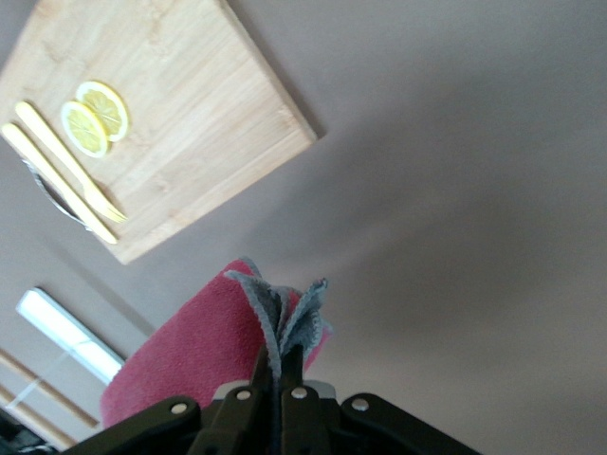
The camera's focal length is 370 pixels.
- Depth of the surface at x=556, y=32 minus depth of the surface at x=178, y=438? Use a full sentence.
- How much farther the surface at x=556, y=32 is than the surface at x=178, y=438 from the camera: 13.0 cm.
